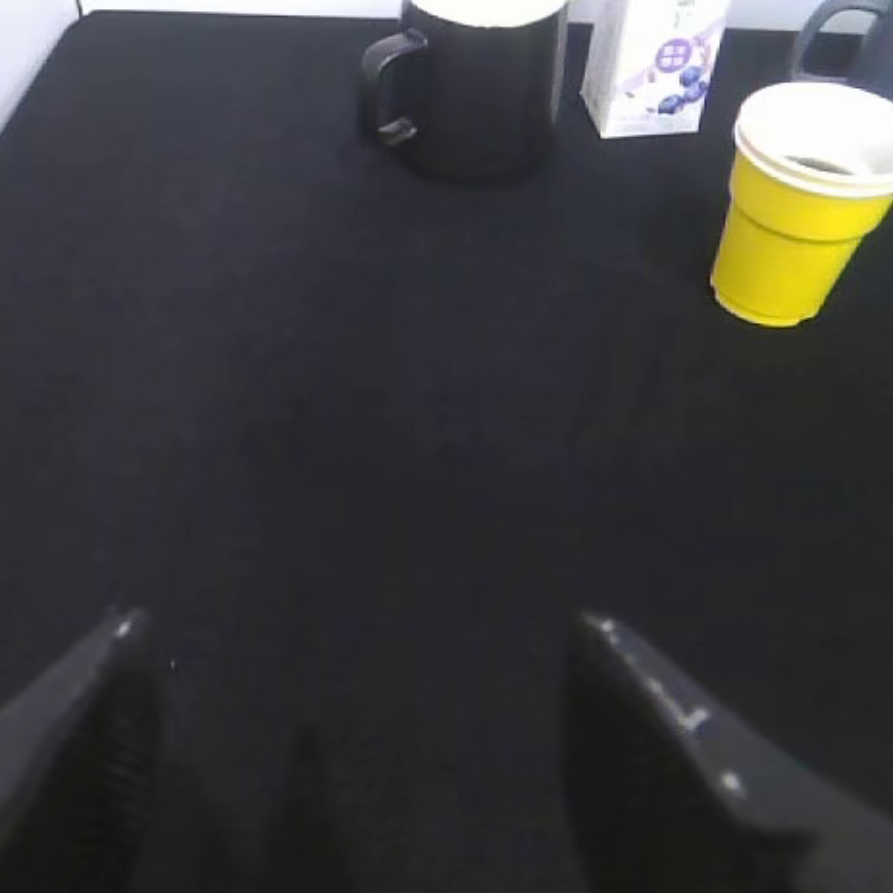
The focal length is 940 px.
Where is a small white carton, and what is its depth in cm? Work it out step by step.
Pixel: (653, 64)
Opposite edges: (586, 70), (713, 70)
Apparent size = 713 - 586 = 127 px
Actual size ≈ 6.8 cm
Distance from the camera = focal length · actual size / apparent size = 940 · 6.8 / 127 = 50.3 cm
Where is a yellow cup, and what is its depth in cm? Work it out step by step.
Pixel: (809, 204)
Opposite edges: (734, 149), (861, 243)
Apparent size = √((861 - 734)² + (243 - 149)²) = 158 px
Actual size ≈ 6.4 cm
Distance from the camera = focal length · actual size / apparent size = 940 · 6.4 / 158 = 38.1 cm
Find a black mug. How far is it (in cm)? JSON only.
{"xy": [480, 87], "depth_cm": 46.8}
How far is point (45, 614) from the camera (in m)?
0.328
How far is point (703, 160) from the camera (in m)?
0.511
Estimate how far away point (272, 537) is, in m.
0.348
